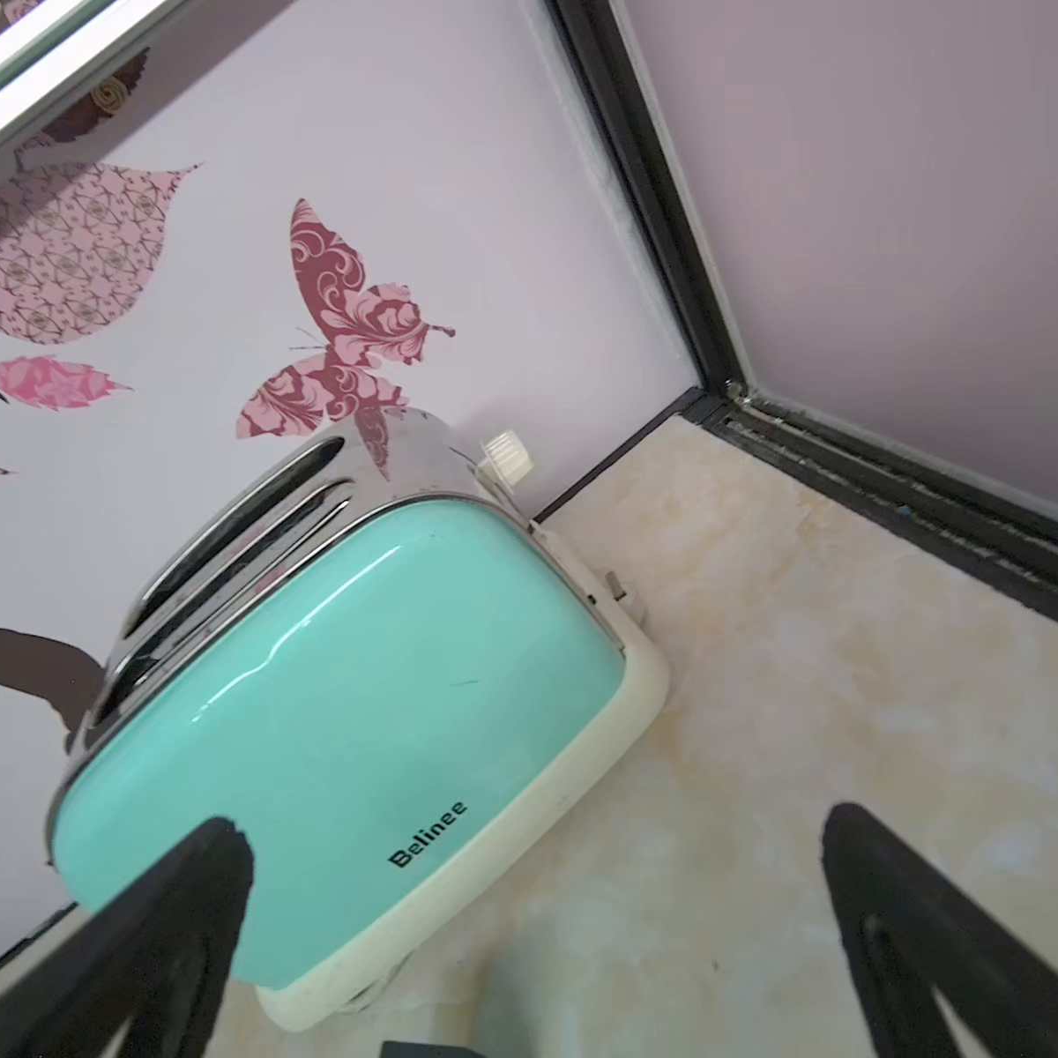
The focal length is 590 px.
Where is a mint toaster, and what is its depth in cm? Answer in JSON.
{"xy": [351, 714], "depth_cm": 25.9}
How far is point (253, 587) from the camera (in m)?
0.26
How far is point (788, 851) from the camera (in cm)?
26.4
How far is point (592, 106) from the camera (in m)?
0.46
